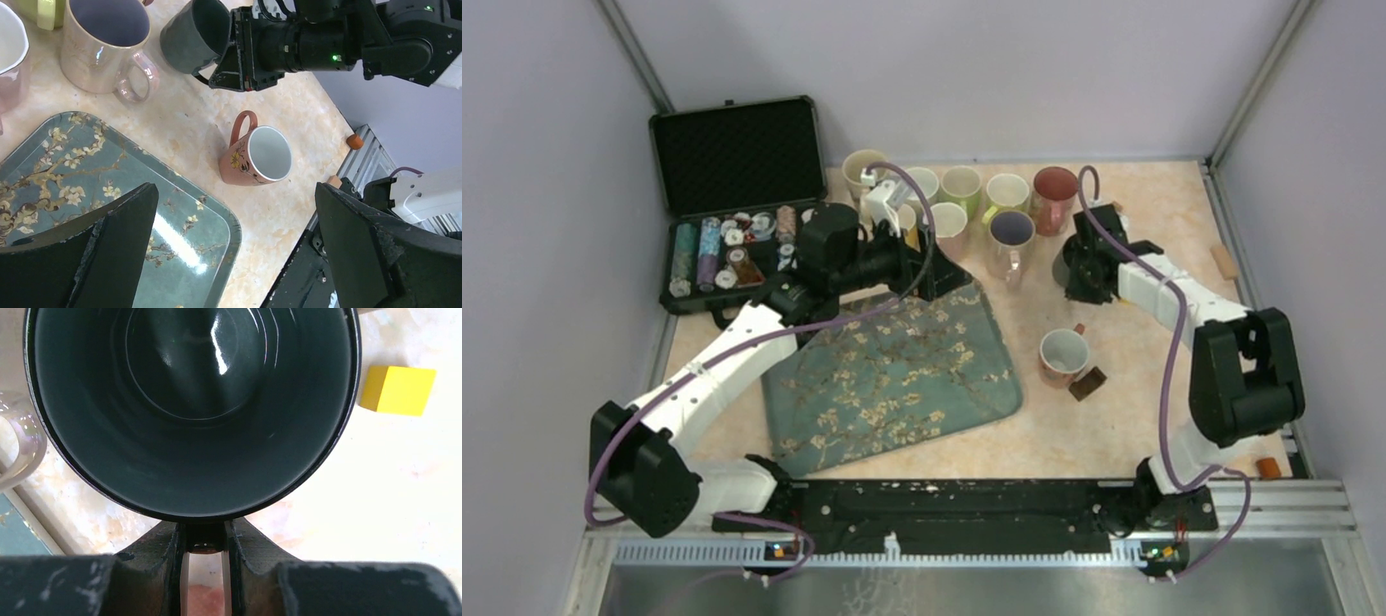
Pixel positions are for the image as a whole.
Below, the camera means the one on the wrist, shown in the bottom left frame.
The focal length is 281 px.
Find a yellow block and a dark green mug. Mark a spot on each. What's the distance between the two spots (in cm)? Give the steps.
Yellow block: at (397, 389), depth ~ 15.2 cm
Dark green mug: at (193, 402), depth ~ 13.7 cm
Difference across the image ~ 11.1 cm
Depth difference = 15.2 - 13.7 = 1.5 cm
Distance = sqrt(difference across the image**2 + depth difference**2) = sqrt(11.1**2 + 1.5**2) = 11.2 cm
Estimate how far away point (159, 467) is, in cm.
10.7
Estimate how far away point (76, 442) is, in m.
0.087
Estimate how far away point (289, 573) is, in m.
0.033
